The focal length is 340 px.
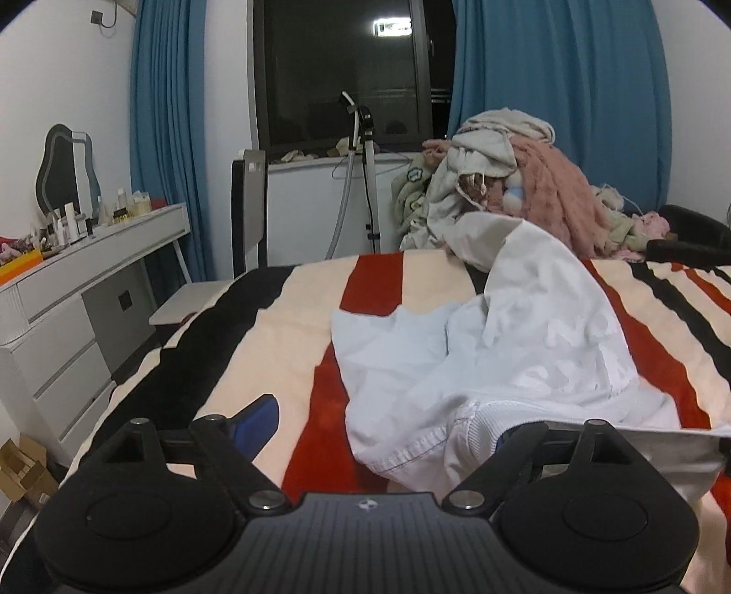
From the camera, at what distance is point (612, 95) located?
121.3 cm

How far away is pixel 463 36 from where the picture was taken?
45.94 inches

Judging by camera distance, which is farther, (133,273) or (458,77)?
(133,273)

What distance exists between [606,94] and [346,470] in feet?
6.987

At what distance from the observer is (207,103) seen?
1414 millimetres

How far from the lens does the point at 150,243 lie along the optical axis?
4.154ft

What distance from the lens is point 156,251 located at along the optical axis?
1599 mm

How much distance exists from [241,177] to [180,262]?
0.868 metres

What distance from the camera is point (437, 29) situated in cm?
131.9

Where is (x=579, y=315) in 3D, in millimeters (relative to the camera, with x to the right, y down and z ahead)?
(237, -4, 334)

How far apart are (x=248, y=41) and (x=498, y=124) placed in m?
1.358

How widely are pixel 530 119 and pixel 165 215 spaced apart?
5.518 ft

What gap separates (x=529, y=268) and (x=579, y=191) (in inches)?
38.20

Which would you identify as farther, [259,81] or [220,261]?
[220,261]

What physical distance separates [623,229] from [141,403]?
1.592 m

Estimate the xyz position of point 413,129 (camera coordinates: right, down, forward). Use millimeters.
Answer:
(234, -998, 1593)

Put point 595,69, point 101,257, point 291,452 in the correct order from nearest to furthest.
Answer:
point 291,452 → point 101,257 → point 595,69

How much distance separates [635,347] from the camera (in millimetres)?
395

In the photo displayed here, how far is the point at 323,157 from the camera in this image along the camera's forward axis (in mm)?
1635

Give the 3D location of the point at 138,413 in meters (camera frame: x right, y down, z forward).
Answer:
(-0.255, 0.104, 0.305)

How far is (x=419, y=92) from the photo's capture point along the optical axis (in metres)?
1.494

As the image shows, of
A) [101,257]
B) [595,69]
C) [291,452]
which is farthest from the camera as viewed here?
[595,69]

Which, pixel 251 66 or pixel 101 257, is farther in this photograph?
pixel 251 66
